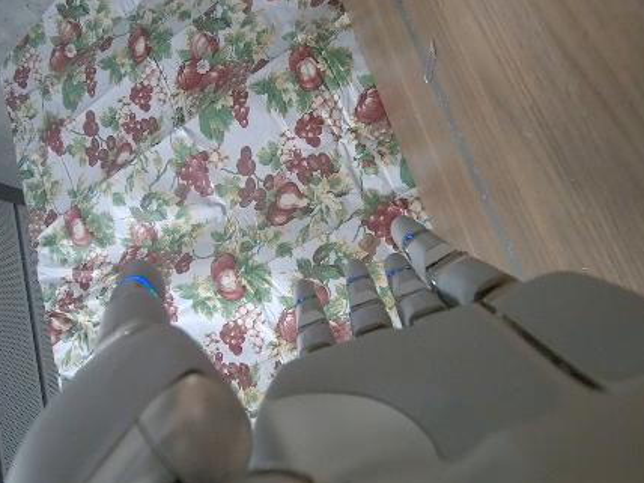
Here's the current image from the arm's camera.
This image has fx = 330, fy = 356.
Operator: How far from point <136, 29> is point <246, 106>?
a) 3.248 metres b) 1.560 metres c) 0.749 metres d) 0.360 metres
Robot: d
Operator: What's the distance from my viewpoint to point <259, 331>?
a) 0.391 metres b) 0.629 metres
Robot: b
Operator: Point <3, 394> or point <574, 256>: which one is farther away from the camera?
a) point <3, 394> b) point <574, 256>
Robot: a
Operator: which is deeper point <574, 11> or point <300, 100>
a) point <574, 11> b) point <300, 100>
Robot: b
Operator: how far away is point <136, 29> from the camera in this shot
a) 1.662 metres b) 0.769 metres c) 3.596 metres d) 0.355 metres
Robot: b
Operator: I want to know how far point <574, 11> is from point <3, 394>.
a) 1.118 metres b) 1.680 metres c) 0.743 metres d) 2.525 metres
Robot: b
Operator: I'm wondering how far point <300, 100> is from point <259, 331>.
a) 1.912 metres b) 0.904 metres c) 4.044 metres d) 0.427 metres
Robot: d
